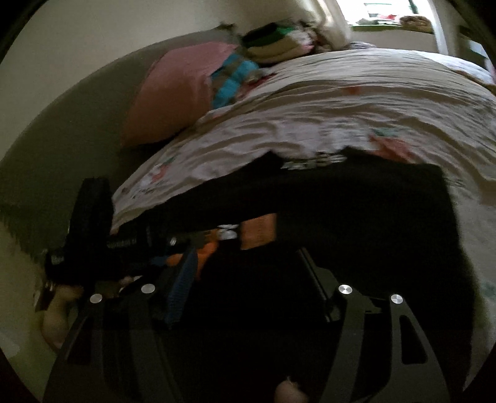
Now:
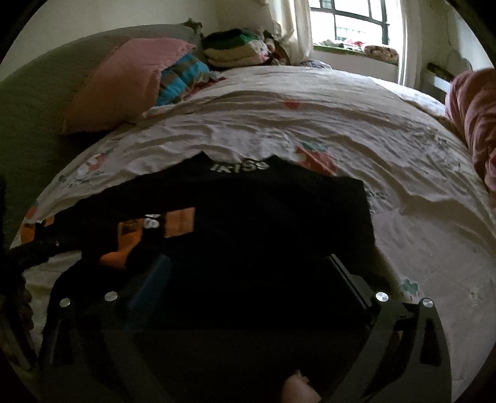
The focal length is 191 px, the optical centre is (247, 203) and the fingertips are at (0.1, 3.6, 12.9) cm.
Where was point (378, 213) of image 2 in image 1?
[459, 204]
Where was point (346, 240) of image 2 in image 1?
[434, 238]
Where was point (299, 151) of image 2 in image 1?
[372, 139]
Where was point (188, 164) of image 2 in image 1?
[258, 164]
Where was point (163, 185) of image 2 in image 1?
[234, 189]
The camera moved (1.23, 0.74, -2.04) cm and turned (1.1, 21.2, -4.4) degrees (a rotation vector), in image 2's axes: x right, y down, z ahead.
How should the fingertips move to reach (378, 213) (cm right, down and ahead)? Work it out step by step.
In image 1: (459, 204)
Lens distortion: too large to triangulate
Depth by eye ~ 21.6 cm
Right of the camera ~ 18.1 cm
Down from the camera ~ 1.4 cm
From the fingertips = (right, down, depth) - fingertips = (18.1, 1.4, 21.6) - (0.1, 3.6, 12.9) = (18.0, -2.2, 8.7) cm
Is that point where the fingertips would close? no
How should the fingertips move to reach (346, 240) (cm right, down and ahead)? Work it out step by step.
In image 1: (434, 238)
Lens distortion: too large to triangulate
Depth by eye ~ 18.2 cm
Right of the camera ~ 10.7 cm
Down from the camera ~ 4.0 cm
From the fingertips = (right, down, depth) - fingertips = (10.7, 4.0, 18.2) - (0.1, 3.6, 12.9) = (10.6, 0.4, 5.3) cm
Is that point where the fingertips would close? no
